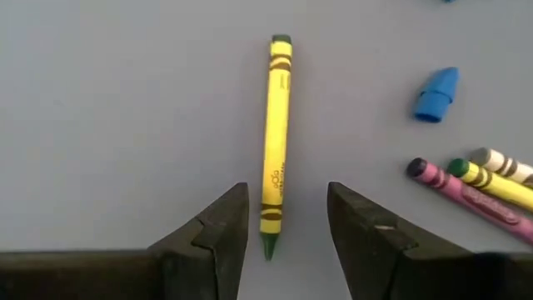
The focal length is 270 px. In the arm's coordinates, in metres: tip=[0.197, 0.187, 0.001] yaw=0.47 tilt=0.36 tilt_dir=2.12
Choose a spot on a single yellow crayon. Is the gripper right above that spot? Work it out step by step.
Single yellow crayon: at (276, 137)
Where the gripper would land: (290, 191)
Offset right in the image ≈ -0.005 m
Offset up in the image ≈ 0.023 m
Image right, in the arm's axes = (cos(yaw), sin(yaw)) = (cos(0.47), sin(0.47)) = (0.892, 0.453)
Image up, in the arm's axes = (-sin(yaw), cos(yaw)) = (-0.453, 0.892)
Move = offset right · image right + offset up · image up = -0.005 · (0.892, 0.453) + 0.023 · (-0.453, 0.892) = (-0.015, 0.018) m
Target = tip + move = (0.197, 0.187) + (-0.015, 0.018) = (0.182, 0.205) m
Length of the move = √((-0.015)² + 0.018²) = 0.023 m
Lined up (within 0.02 m)? 0.023 ≥ 0.02, so no
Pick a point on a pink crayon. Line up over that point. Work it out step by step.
Pink crayon: at (462, 191)
Where the gripper would land: (290, 191)
Offset right in the image ≈ 0.071 m
Offset up in the image ≈ 0.001 m
Image right, in the arm's axes = (cos(yaw), sin(yaw)) = (cos(0.47), sin(0.47)) = (0.892, 0.453)
Image up, in the arm's axes = (-sin(yaw), cos(yaw)) = (-0.453, 0.892)
Move = offset right · image right + offset up · image up = 0.071 · (0.892, 0.453) + 0.001 · (-0.453, 0.892) = (0.063, 0.033) m
Target = tip + move = (0.197, 0.187) + (0.063, 0.033) = (0.260, 0.220) m
Length of the move = √(0.063² + 0.033²) = 0.071 m
Already lined up (within 0.02 m)? 0.071 ≥ 0.02, so no
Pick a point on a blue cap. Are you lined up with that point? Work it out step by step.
Blue cap: at (437, 93)
Where the gripper would land: (290, 191)
Offset right in the image ≈ 0.060 m
Offset up in the image ≈ 0.041 m
Image right, in the arm's axes = (cos(yaw), sin(yaw)) = (cos(0.47), sin(0.47)) = (0.892, 0.453)
Image up, in the arm's axes = (-sin(yaw), cos(yaw)) = (-0.453, 0.892)
Move = offset right · image right + offset up · image up = 0.060 · (0.892, 0.453) + 0.041 · (-0.453, 0.892) = (0.035, 0.064) m
Target = tip + move = (0.197, 0.187) + (0.035, 0.064) = (0.232, 0.251) m
Length of the move = √(0.035² + 0.064²) = 0.073 m
Lined up (within 0.02 m)? 0.073 ≥ 0.02, so no
